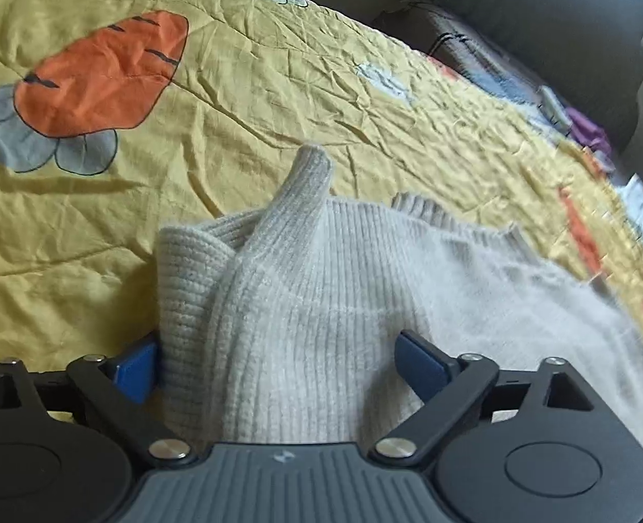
The spot at (126,221) sits 16.0 centimeters from the camera.
The actual distance between the spot at (333,388) and the spot at (280,351) is close to 2.2 centimeters.
The camera depth at the spot at (146,87) is 21.2 centimeters.
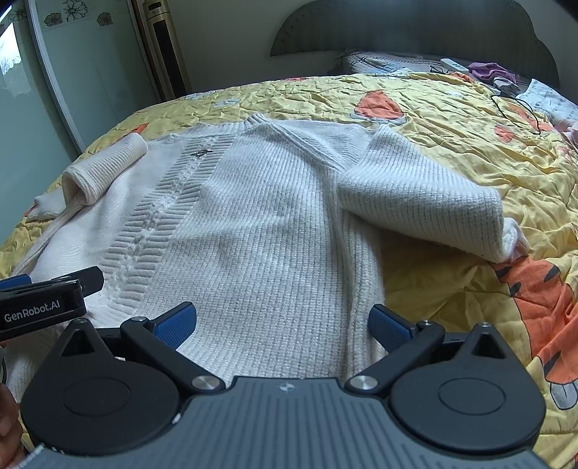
The spot at (107,377) sits 5.0 centimeters from the camera.
The actual distance between the spot at (313,85) and the spot at (393,57) is close to 72.0 centimeters.
The camera depth at the spot at (375,187) is 19.8 centimeters.
